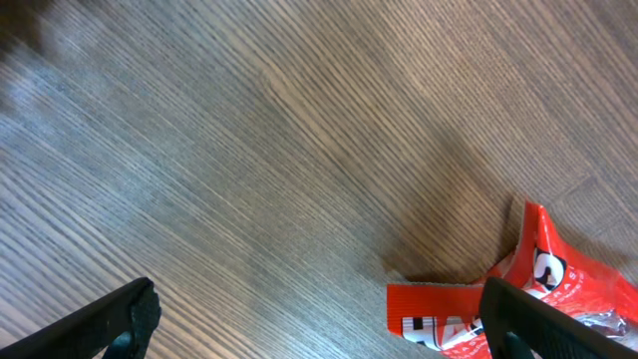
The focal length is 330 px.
Query: left or right for the red packet
Use a full sentence.
Result: To grasp the red packet, the jaws have to slide right.
Query: What is the projected distance from the fingertips to the red packet along the approach direction? Round it. Use a full sentence.
Result: In the gripper's forward direction, the gap from the tips to the red packet measures 2 inches.
